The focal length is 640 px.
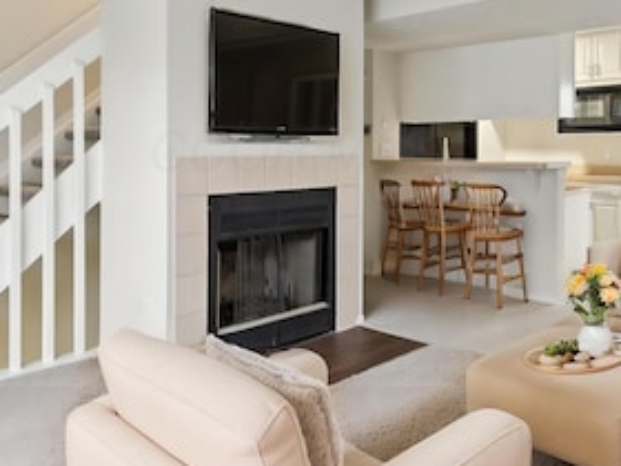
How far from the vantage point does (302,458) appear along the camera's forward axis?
1.22 m

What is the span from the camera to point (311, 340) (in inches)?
165

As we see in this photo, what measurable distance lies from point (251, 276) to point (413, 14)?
7.09 feet

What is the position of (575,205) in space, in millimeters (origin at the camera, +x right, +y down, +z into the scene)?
(2213, -257, 5442)

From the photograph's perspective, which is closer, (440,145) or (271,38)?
(271,38)

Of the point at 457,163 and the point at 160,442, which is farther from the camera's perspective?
the point at 457,163

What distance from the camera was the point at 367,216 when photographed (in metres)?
6.26

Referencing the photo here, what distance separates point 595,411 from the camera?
85.3 inches

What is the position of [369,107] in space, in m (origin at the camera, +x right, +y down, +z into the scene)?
(0.57, -1.23, 6.14)

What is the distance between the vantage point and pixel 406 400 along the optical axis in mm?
3172

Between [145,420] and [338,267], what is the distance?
3.01m

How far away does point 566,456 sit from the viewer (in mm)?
2234

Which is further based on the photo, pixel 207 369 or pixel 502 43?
pixel 502 43

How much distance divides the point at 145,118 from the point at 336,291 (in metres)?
1.73

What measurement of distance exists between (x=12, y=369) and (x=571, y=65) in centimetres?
492

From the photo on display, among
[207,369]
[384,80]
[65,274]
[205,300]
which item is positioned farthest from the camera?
[384,80]

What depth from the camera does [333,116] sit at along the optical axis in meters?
4.10

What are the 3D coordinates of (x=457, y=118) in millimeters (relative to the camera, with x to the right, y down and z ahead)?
(1343, -1060, 5798)

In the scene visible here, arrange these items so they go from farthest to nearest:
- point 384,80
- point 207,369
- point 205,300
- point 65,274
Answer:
point 384,80 → point 65,274 → point 205,300 → point 207,369

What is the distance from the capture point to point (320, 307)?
4310mm

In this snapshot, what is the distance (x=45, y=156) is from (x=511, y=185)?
3.69m

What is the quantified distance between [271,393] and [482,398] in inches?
59.0

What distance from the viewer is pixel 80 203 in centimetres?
375
